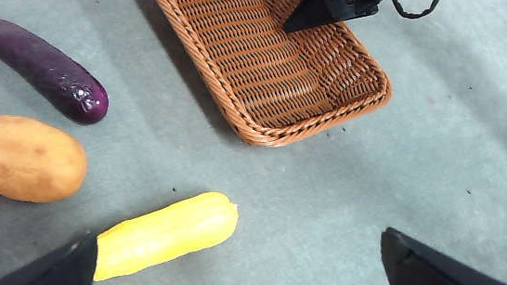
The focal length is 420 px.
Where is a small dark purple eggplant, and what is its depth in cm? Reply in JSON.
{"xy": [55, 74], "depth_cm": 36.7}
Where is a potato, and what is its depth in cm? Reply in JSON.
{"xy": [20, 158], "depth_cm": 30.1}
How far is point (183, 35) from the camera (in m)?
0.406
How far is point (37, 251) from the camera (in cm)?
32.4
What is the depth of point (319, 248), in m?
0.401
